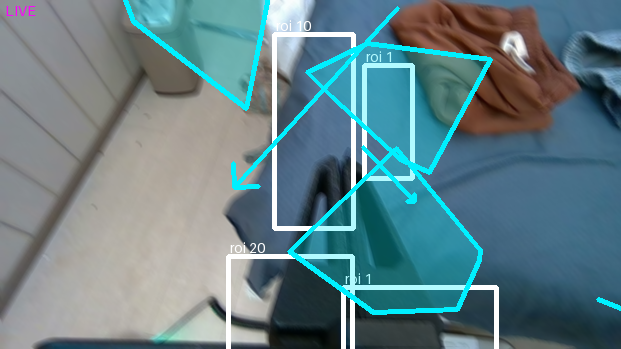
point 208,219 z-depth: 913 mm.
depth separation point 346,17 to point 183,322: 334 mm.
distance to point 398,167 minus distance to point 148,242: -475 mm.
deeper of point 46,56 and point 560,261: Point 46,56.
